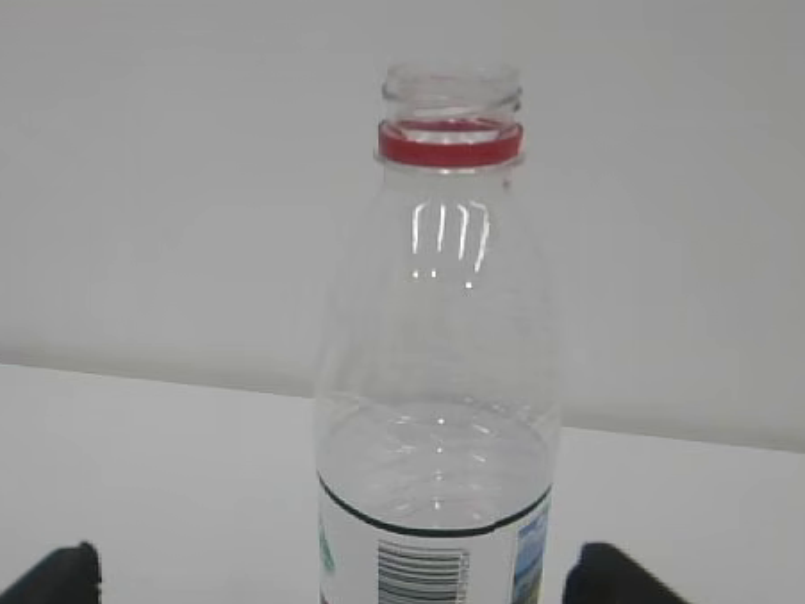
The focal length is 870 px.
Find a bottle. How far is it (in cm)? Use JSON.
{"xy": [439, 411], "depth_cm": 20.2}
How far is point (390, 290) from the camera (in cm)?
19.4
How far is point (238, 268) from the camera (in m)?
0.499
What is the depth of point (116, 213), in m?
0.499
